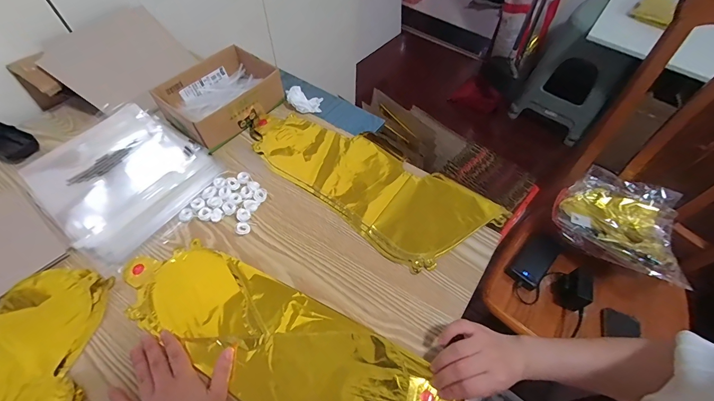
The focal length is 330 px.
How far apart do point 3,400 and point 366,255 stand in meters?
0.443

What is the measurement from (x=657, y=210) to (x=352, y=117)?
83.9 centimetres

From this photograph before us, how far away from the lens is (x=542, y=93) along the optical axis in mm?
1709

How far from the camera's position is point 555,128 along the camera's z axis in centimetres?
180.8

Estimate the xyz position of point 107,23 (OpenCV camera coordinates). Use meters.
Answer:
(-0.481, -0.342, 0.635)

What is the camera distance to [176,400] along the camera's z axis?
0.352 metres

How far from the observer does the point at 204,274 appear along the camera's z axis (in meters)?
0.444

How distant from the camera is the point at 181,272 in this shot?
44.7 centimetres

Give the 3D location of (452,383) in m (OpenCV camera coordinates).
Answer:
(0.104, 0.200, 0.357)

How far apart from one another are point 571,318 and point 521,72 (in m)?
1.352

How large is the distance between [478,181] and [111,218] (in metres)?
0.773

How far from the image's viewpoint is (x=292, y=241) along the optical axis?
483 millimetres

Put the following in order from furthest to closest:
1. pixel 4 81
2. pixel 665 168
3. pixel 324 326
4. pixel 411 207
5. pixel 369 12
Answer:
pixel 369 12, pixel 665 168, pixel 4 81, pixel 411 207, pixel 324 326

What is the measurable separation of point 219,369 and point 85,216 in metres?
0.313

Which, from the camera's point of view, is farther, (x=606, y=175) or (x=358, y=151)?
(x=606, y=175)

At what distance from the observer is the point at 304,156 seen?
1.855 feet

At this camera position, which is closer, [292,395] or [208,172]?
[292,395]

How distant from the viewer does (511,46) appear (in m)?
1.612

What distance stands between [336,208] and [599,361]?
38.2 cm

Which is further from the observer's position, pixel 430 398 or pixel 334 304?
pixel 334 304

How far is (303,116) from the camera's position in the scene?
0.617 metres

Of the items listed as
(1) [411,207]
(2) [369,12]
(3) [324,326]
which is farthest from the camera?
(2) [369,12]

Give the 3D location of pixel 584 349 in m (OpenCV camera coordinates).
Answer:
(0.272, 0.178, 0.391)
